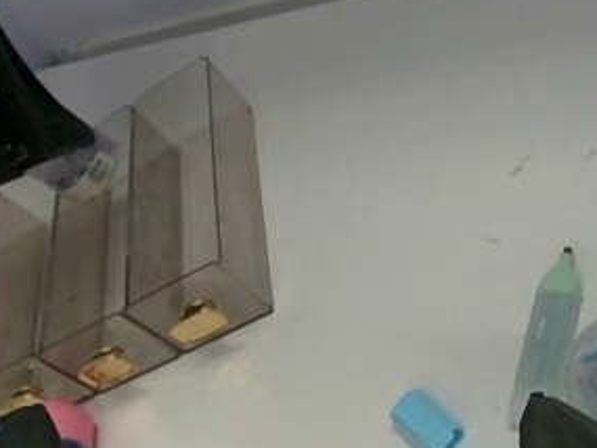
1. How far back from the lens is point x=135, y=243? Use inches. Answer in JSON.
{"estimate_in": 23.3}
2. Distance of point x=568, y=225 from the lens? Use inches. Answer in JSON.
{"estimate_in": 18.3}
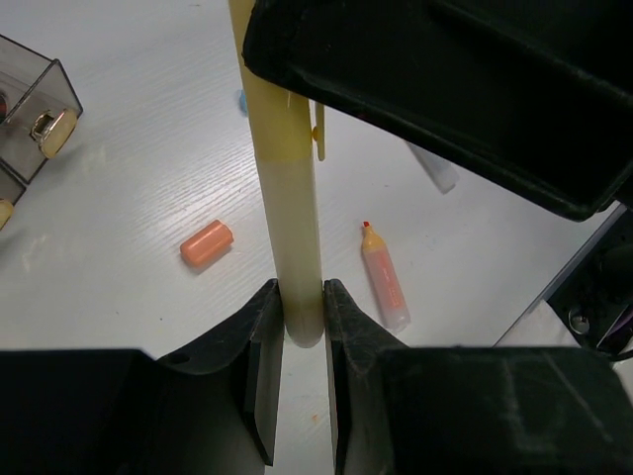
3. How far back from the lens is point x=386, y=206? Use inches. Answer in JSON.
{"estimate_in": 15.4}
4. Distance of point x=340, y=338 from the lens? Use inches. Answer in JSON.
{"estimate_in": 3.4}
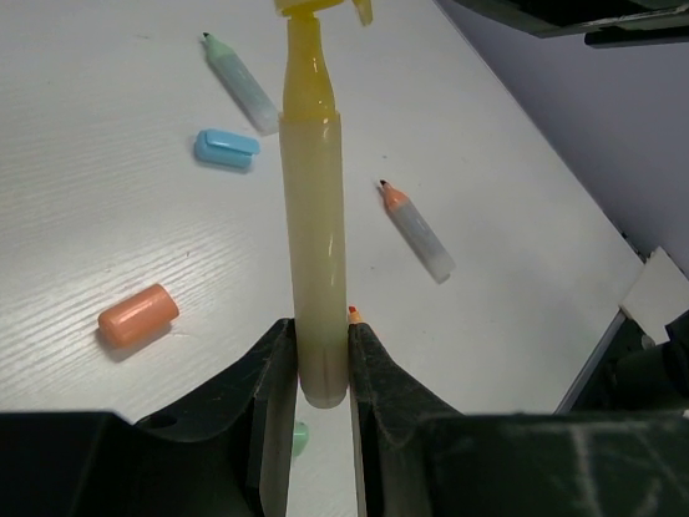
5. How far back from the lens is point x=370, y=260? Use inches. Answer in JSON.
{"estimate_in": 15.8}
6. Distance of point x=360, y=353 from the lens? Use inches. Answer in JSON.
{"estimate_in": 4.4}
